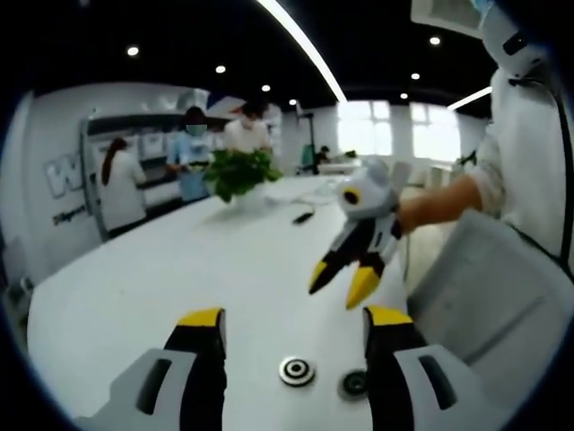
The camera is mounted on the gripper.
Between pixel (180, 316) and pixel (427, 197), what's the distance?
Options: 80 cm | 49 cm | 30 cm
49 cm
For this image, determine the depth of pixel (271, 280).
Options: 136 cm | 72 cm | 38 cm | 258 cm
38 cm
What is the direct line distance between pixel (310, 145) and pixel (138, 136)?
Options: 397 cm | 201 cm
201 cm
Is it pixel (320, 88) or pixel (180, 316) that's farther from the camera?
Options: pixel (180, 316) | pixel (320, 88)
pixel (320, 88)
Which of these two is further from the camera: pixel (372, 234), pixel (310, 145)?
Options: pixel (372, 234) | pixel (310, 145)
pixel (310, 145)
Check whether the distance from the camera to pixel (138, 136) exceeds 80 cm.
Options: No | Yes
Yes
